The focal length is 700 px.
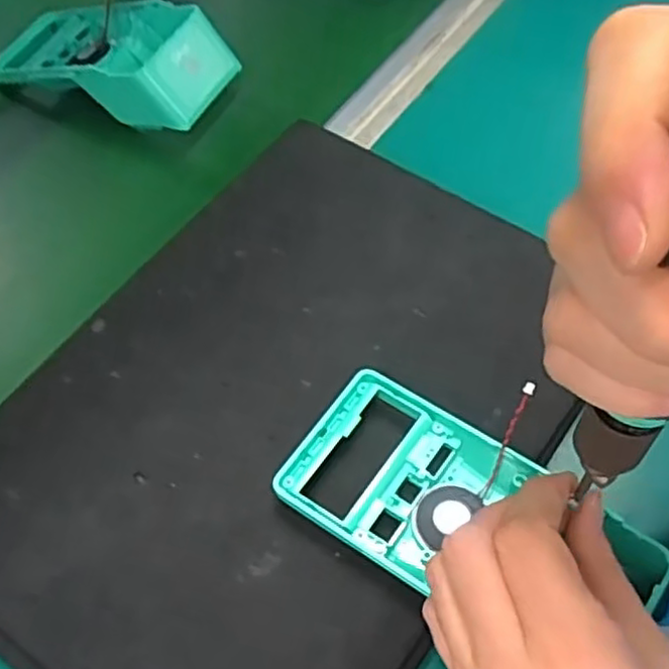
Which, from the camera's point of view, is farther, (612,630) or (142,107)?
(142,107)

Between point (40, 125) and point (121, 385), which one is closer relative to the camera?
point (121, 385)

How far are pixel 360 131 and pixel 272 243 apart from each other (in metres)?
0.135

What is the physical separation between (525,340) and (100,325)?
236 mm

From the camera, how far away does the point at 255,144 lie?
530 mm

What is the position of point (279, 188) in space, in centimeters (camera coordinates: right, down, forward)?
(-3.4, -8.7, 45.1)

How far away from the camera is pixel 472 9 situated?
0.600 meters

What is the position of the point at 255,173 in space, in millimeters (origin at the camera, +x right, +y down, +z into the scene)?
(-49, -97, 458)

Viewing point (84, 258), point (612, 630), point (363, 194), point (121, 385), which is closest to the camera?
point (612, 630)

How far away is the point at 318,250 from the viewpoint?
0.429 m

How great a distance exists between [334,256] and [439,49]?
23.7 centimetres

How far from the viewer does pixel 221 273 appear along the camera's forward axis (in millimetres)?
418

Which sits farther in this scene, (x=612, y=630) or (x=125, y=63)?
(x=125, y=63)

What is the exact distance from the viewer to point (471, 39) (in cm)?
57.7

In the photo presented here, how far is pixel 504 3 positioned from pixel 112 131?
0.319m

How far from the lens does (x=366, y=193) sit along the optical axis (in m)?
0.450

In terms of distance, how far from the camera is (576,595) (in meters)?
0.205

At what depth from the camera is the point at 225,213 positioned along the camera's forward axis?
44.1cm

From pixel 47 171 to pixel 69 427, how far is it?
24.8 cm

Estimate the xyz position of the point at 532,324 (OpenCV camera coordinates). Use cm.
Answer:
(10.9, -0.4, 38.9)

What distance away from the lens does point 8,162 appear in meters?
0.545

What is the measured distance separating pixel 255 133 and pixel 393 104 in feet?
0.329

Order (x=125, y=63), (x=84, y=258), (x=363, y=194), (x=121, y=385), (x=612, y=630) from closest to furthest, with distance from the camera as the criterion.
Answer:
(x=612, y=630) < (x=121, y=385) < (x=363, y=194) < (x=84, y=258) < (x=125, y=63)
